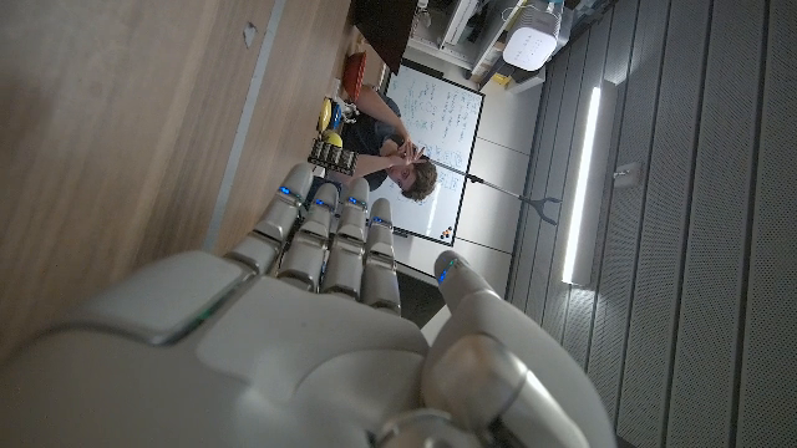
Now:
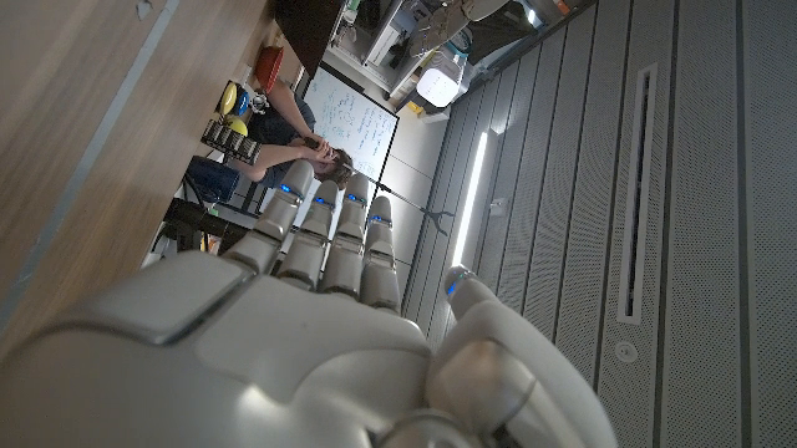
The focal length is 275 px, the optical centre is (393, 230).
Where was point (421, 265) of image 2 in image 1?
[524, 258]
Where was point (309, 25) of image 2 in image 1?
[389, 21]
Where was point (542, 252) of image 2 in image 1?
[706, 222]
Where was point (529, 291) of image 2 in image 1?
[689, 280]
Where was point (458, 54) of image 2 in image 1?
[553, 1]
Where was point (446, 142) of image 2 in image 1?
[543, 109]
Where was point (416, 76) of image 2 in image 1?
[501, 43]
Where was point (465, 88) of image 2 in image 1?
[564, 40]
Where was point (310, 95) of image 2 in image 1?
[391, 94]
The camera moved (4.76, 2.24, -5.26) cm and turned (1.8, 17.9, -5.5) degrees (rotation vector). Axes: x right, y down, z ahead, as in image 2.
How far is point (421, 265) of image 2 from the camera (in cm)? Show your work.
Match in image 1: (524, 258)
Lens distortion: small
Without the rotation = (524, 258) rotated by (-1.8, -17.9, 5.5) degrees = (427, 271)
Parallax in x = 427 - 421 = 6 px, too small to triangulate
Depth by eye ~ 261.9 cm
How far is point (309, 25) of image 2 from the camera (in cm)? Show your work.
Match in image 1: (389, 21)
Lens distortion: small, but non-square pixels can throw off triangulation
Depth by eye ~ 83.2 cm
